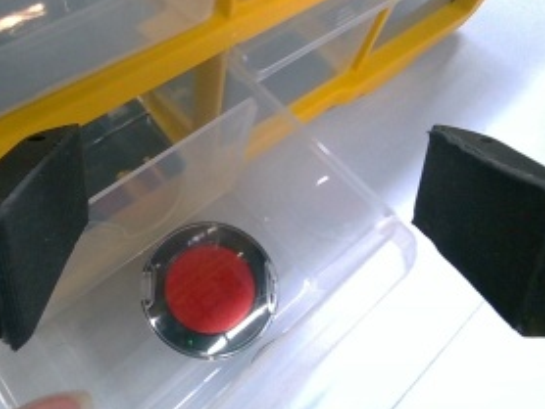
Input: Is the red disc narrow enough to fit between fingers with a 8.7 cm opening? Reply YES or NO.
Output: YES
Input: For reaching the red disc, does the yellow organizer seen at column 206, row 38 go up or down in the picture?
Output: down
